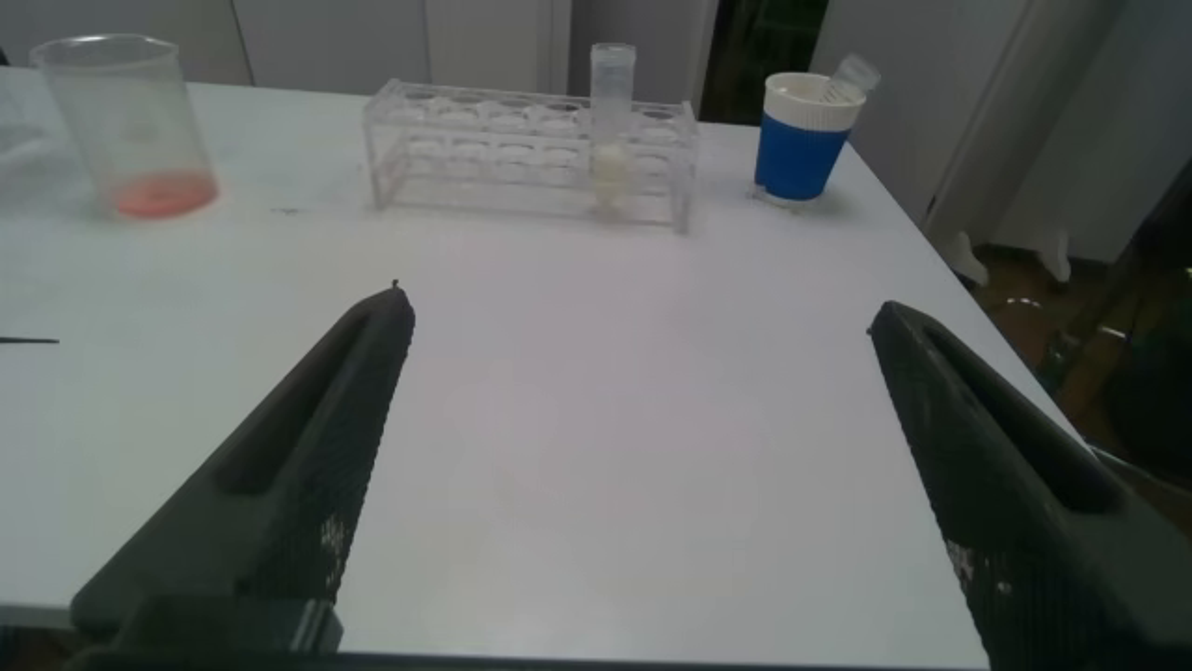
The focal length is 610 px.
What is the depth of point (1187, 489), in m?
1.202
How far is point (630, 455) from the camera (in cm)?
28.9
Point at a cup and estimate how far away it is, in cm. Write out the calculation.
Position in the image: (805, 122)
Endpoints: (802, 200), (817, 74)
Span in pixels = √((817 - 802)² + (200 - 74)²) = 127 px
Physical span ≈ 10.2 cm
Depth = focal length · physical span / span in pixels = 610 · 10.2 / 127 = 49.0 cm
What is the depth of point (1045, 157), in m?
1.646
